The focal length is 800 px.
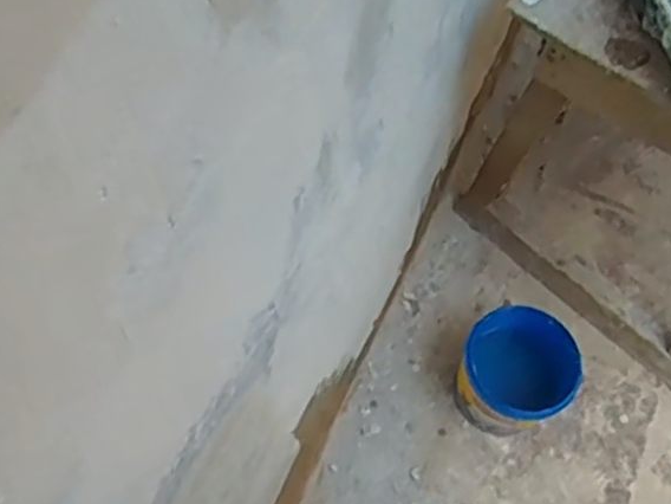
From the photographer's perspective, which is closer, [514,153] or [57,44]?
[57,44]

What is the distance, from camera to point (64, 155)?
0.316 m

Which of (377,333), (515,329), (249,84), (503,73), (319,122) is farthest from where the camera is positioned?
(503,73)

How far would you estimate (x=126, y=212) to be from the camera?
37.8 centimetres

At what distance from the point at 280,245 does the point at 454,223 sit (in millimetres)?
823

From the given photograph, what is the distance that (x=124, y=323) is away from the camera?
0.422m

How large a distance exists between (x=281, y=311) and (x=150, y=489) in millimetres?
196

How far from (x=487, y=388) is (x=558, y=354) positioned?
122mm

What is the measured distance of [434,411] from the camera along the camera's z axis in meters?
1.283

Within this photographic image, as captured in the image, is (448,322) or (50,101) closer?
(50,101)

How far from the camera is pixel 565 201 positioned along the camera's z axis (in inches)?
58.04

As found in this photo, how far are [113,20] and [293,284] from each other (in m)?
0.411

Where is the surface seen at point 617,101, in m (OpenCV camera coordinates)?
(0.344, -0.184, 0.982)

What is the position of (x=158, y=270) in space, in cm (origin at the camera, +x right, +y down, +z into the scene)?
(-9.6, 1.0, 43.6)

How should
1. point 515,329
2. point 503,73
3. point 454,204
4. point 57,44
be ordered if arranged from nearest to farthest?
point 57,44
point 515,329
point 454,204
point 503,73

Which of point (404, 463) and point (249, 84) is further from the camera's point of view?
point (404, 463)

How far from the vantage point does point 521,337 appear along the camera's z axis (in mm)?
1169

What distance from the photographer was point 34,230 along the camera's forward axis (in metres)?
0.318

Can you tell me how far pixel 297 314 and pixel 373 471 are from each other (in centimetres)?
55.4

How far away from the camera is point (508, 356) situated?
115.7 centimetres

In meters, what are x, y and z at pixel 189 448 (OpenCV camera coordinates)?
(-0.111, 0.149, 0.608)

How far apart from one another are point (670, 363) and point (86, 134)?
117.3 cm

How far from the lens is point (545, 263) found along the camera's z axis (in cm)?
136.8
